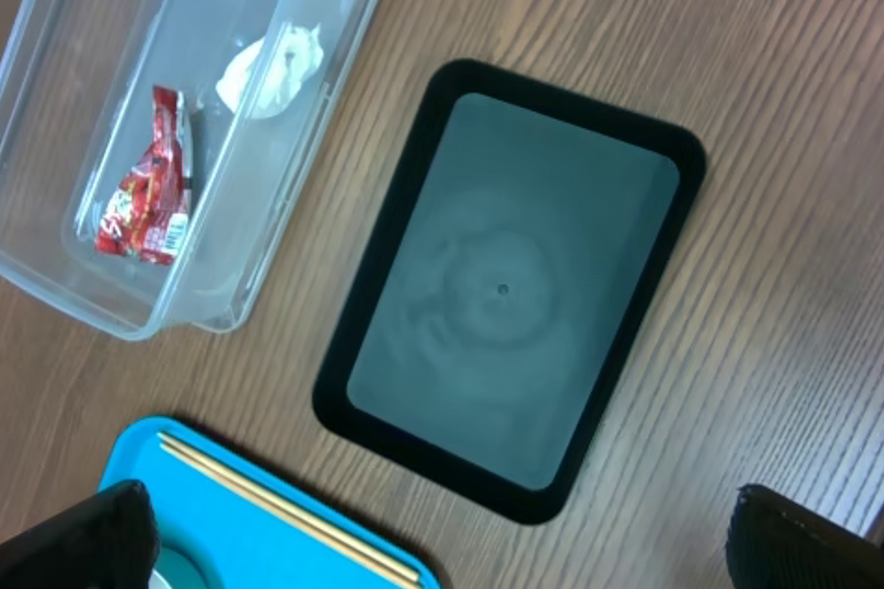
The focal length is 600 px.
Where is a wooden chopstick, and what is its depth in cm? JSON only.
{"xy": [301, 519], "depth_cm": 46.1}
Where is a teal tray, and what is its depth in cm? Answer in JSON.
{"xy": [285, 584], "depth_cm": 47.1}
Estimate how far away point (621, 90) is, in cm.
41.1
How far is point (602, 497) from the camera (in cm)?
41.7
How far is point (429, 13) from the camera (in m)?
0.443
